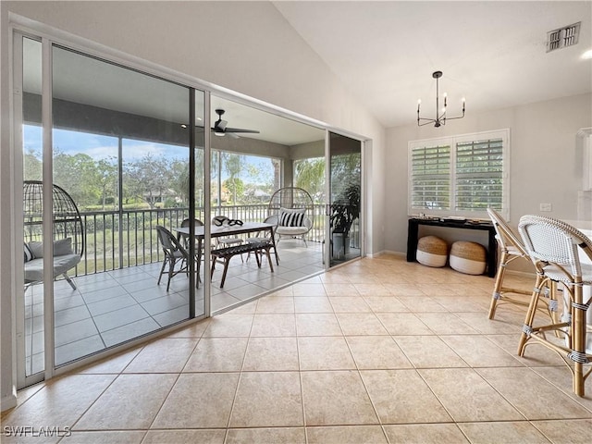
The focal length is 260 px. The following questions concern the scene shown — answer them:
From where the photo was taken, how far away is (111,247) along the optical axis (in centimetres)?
206

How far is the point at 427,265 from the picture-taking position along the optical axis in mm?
4344

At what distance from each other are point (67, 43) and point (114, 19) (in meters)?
0.33

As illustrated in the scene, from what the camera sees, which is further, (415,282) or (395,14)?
(415,282)

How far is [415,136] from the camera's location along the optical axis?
4.75 metres

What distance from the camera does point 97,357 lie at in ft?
6.14

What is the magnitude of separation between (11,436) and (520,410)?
259 cm

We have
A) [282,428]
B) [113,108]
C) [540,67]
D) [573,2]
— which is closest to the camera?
[282,428]

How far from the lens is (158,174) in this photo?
2.19m

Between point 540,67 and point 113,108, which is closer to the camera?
point 113,108

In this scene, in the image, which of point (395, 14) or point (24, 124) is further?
point (395, 14)

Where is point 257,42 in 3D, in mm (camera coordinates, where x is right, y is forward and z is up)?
(-391, 2672, 1832)

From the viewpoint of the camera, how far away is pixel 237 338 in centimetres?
218

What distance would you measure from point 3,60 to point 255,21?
206cm

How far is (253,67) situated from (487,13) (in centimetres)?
229

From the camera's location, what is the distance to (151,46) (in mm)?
1931

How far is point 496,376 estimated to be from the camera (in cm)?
169

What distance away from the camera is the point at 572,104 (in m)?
3.43

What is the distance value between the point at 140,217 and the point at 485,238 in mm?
4709

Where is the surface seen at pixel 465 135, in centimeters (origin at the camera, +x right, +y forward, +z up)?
(274, 423, 139)

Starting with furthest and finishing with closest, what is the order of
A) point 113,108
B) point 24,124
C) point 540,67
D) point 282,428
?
point 540,67, point 113,108, point 24,124, point 282,428

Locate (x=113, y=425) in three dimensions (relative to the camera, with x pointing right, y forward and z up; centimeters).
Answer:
(-93, 133, -103)

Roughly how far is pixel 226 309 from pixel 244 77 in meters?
2.34
